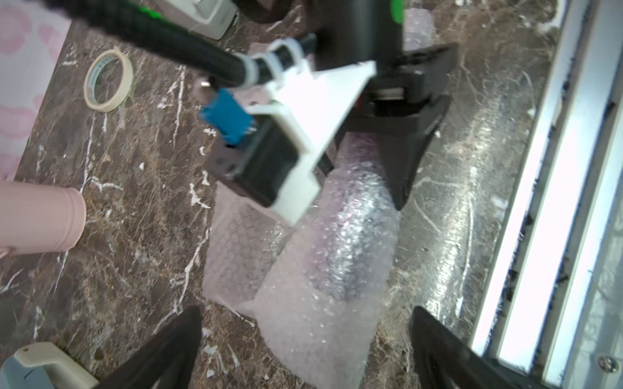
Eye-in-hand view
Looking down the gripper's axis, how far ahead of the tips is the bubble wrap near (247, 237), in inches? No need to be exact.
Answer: 5
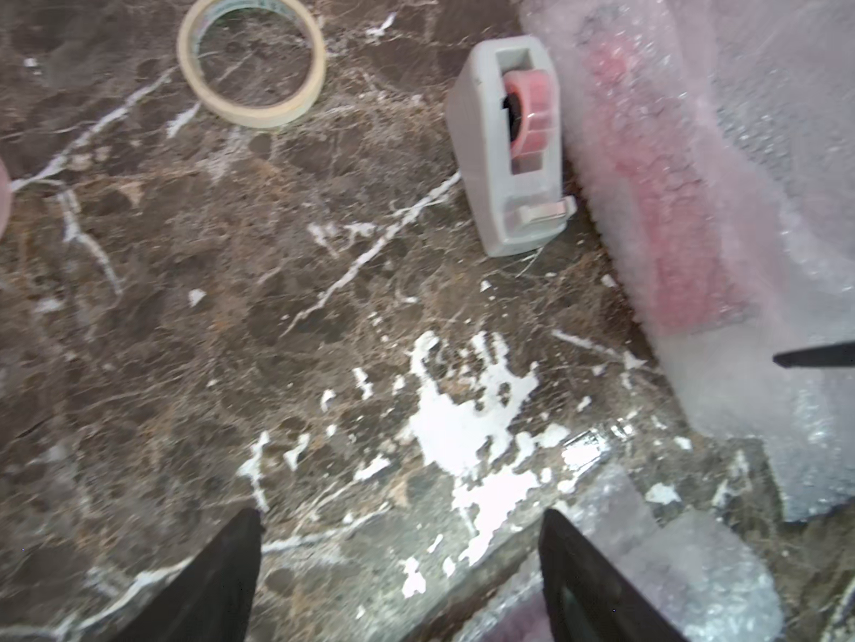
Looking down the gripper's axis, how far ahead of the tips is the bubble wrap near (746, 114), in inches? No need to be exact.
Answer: 11
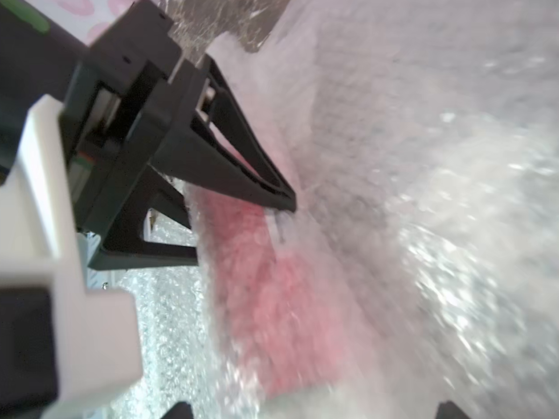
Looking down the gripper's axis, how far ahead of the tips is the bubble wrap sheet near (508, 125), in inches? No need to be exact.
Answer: 3
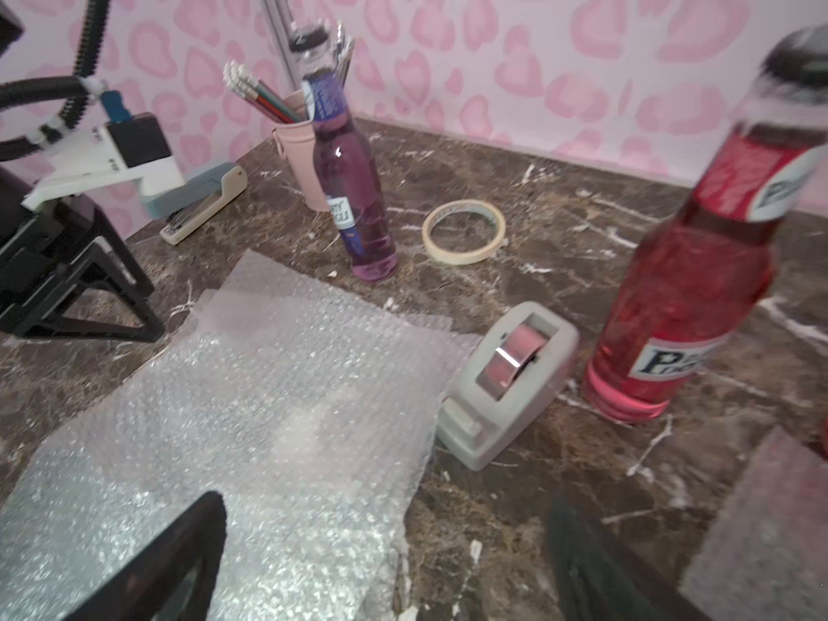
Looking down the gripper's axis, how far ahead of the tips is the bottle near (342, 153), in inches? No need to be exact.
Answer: 10
